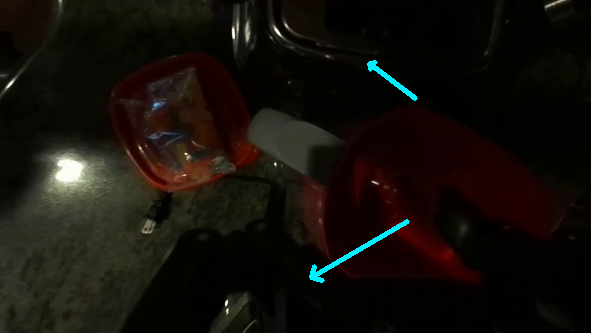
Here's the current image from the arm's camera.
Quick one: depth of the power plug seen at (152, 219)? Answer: ~41.7 centimetres
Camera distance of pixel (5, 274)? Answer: ~41.5 centimetres
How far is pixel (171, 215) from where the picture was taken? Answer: ~44.8 centimetres
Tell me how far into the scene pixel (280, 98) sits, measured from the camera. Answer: ~45.2 centimetres
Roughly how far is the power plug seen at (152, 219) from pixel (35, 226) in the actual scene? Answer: ~14.2 centimetres
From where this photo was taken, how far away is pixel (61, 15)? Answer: ~39.2 centimetres
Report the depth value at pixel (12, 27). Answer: ~38.3 centimetres
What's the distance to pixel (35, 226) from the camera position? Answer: ~41.5 centimetres
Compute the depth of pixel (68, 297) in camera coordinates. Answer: ~43.5 centimetres
